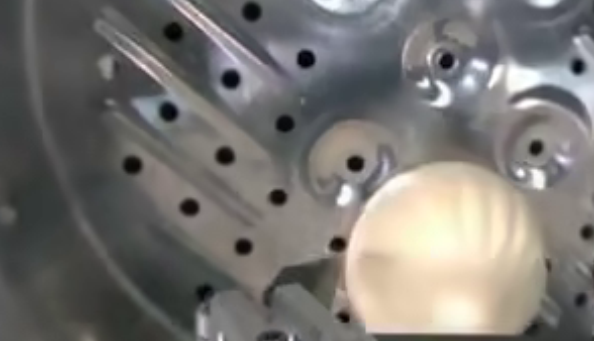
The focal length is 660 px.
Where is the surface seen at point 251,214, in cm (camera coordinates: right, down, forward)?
(-1.5, 1.5, 24.8)

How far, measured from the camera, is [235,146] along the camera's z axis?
24.0 centimetres

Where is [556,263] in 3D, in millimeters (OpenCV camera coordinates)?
(105, 39, 258)

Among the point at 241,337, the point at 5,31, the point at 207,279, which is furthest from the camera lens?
the point at 207,279

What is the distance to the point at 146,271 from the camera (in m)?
0.239

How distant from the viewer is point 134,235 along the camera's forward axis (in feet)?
0.785

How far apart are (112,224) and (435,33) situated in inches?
4.95

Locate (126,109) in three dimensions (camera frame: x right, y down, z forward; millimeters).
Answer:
(-55, -21, 234)

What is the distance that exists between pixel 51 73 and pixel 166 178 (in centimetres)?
5.0

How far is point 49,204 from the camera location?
213 millimetres

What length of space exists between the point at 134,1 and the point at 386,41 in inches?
3.29

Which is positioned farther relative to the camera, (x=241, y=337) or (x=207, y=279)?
(x=207, y=279)

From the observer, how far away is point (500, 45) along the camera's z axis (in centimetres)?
23.0

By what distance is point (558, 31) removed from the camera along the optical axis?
0.230 m

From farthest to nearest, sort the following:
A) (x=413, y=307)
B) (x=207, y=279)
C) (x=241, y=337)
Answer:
(x=207, y=279) → (x=413, y=307) → (x=241, y=337)

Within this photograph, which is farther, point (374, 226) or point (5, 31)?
point (374, 226)

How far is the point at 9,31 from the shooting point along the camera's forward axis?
0.654 feet

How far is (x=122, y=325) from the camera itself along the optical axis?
0.709ft

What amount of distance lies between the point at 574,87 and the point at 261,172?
4.76 inches

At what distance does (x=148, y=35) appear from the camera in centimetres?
22.9

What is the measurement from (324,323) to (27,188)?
9.6 cm

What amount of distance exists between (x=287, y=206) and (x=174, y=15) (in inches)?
3.02
